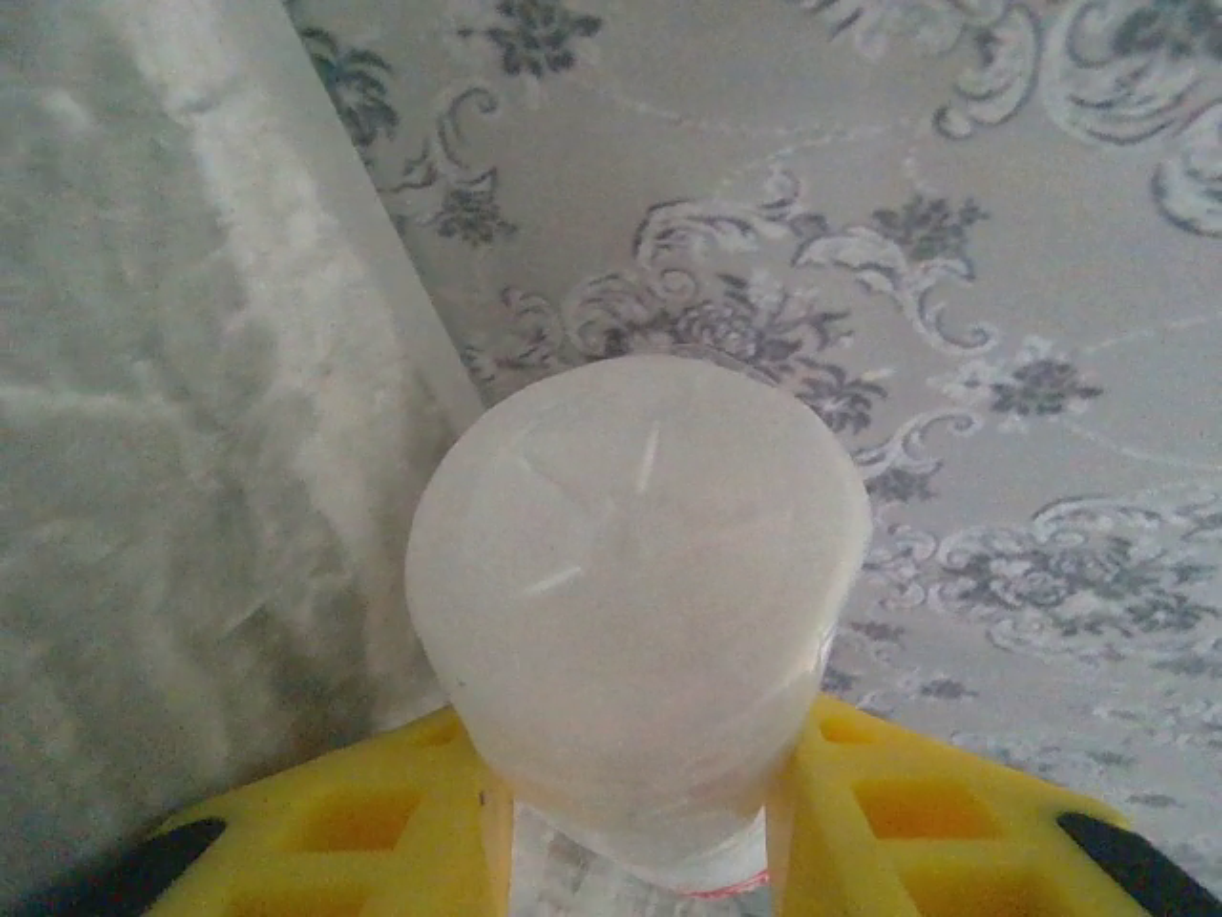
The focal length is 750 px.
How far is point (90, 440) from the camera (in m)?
0.056
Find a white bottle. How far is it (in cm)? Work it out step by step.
Location: (642, 533)
Edges: (411, 538), (822, 667)
Apparent size = √((822 - 411)² + (667 - 538)²) = 431 px
Physical size ≈ 4.8 cm
Distance = focal length · physical size / apparent size = 750 · 4.8 / 431 = 8.4 cm
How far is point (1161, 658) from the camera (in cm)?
16.0
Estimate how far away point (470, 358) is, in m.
0.137
